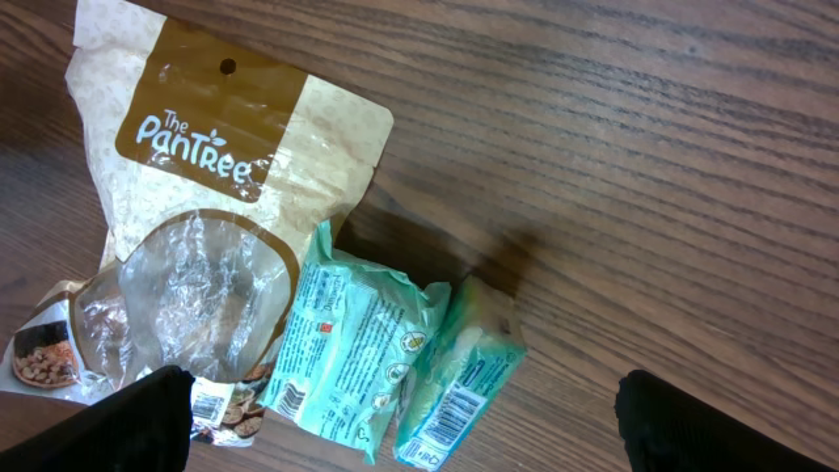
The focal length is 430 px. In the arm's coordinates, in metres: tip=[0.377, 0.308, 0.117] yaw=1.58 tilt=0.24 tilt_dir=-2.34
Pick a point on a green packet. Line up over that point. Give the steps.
Green packet: at (365, 320)
Going straight down, the gripper lands at: (459, 242)
Gap right in the image ≈ -0.040 m
Gap up in the image ≈ -0.032 m
Image right, in the arm's axes = (cos(yaw), sin(yaw)) = (cos(1.58), sin(1.58)) = (-0.009, 1.000)
Image up, in the arm's axes = (-sin(yaw), cos(yaw)) = (-1.000, -0.009)
Move = gap right * image right + gap up * image up = -0.040 * (-0.009, 1.000) + (-0.032) * (-1.000, -0.009) = (0.032, -0.040) m
New position = tip + move = (0.377, 0.308) + (0.032, -0.040) = (0.409, 0.268) m
Length of the move = sqrt(0.032^2 + (-0.040)^2) = 0.051 m
Lined up before moving (within 0.02 m)? 0.051 >= 0.02, so no
